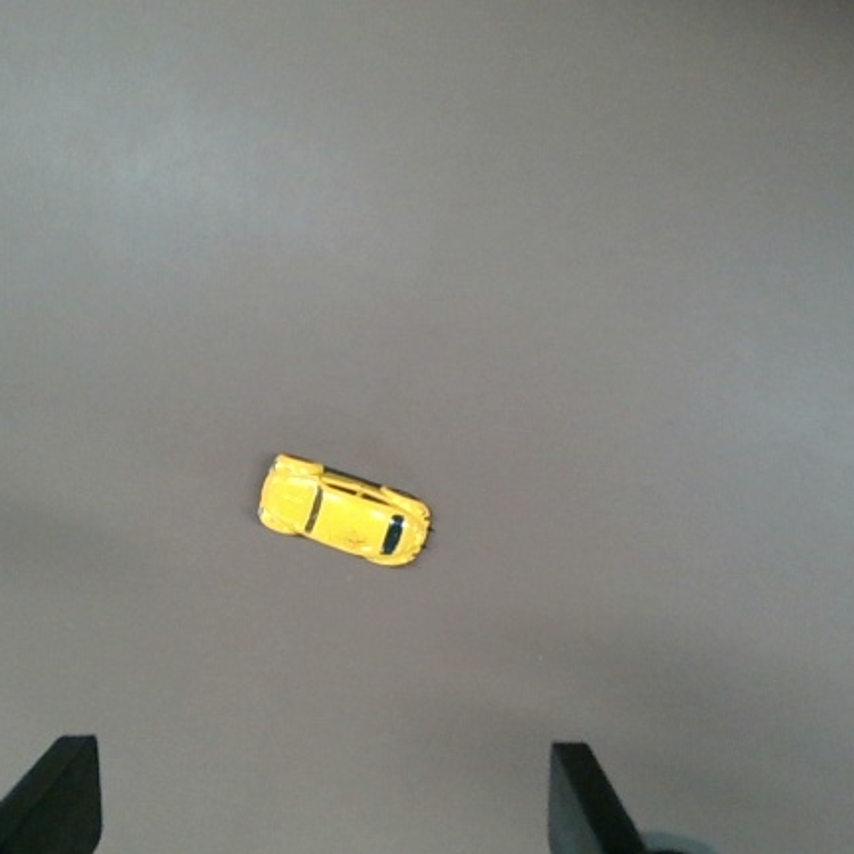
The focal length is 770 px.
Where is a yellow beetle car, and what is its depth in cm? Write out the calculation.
Pixel: (369, 520)
Opposite edges: (265, 487), (427, 538)
Size in the image = sqrt((427 - 265)**2 + (538 - 487)**2) = 170 px
Actual size ~ 10.6 cm
Depth = focal length * actual size / size in the image = 770 * 10.6 / 170 = 48.0 cm
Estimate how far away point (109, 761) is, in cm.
52.8
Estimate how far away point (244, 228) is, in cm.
47.5
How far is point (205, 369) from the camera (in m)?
0.488
